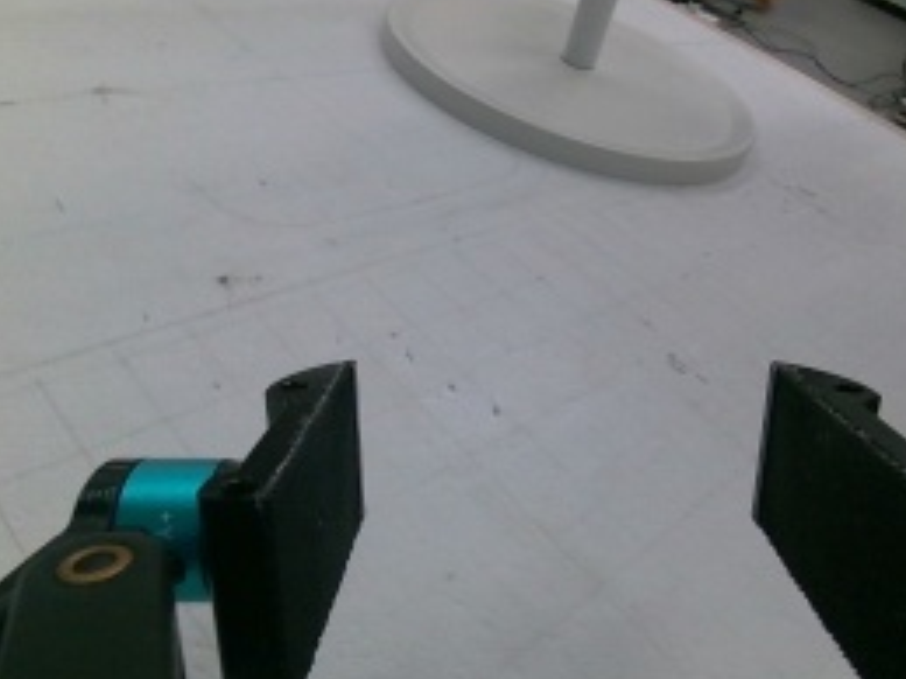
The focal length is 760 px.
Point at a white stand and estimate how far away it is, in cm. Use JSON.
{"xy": [641, 120], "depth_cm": 37.9}
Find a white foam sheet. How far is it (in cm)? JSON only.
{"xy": [117, 197], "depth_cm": 24.1}
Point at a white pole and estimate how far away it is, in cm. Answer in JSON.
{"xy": [589, 33], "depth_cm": 39.8}
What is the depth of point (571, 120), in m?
0.353
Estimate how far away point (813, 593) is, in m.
0.095
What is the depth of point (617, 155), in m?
0.343
